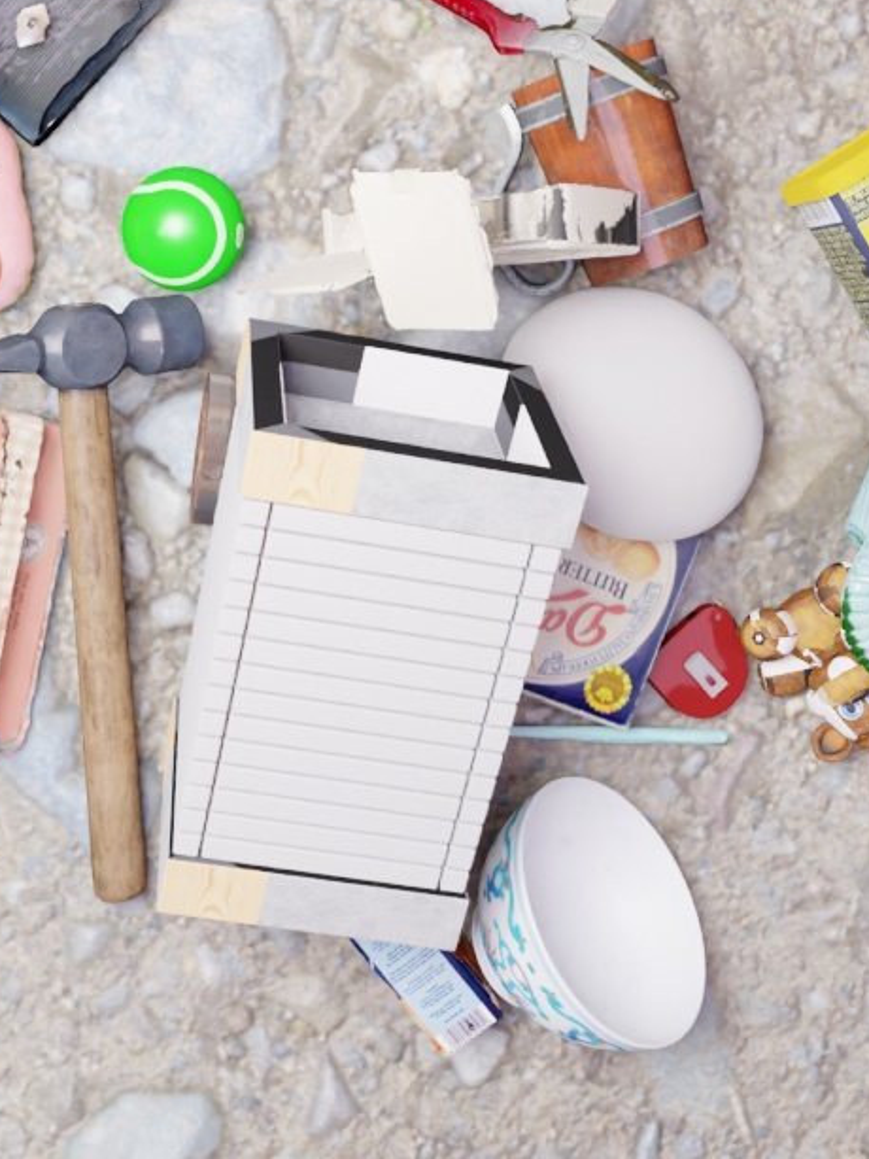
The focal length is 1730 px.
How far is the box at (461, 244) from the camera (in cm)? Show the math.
Edge pixels: (306, 257), (634, 255)
Actual size ≈ 16.1 cm
Apparent size = √((634 - 306)² + (257 - 255)²) = 328 px
Depth = focal length × actual size / apparent size = 1730 × 16.1 / 328 = 84.9 cm
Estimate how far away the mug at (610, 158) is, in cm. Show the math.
Edge pixels: (603, 76), (603, 284)
Actual size ≈ 11.2 cm
Apparent size = 284 - 76 = 208 px
Depth = focal length × actual size / apparent size = 1730 × 11.2 / 208 = 93.2 cm
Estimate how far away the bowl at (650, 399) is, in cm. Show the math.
Edge pixels: (589, 288), (707, 531)
Actual size ≈ 14.2 cm
Apparent size = √((707 - 589)² + (531 - 288)²) = 270 px
Depth = focal length × actual size / apparent size = 1730 × 14.2 / 270 = 91.0 cm
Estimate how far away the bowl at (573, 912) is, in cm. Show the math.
Edge pixels: (587, 778), (587, 1045)
Actual size ≈ 14.2 cm
Apparent size = 1045 - 778 = 267 px
Depth = focal length × actual size / apparent size = 1730 × 14.2 / 267 = 92.0 cm
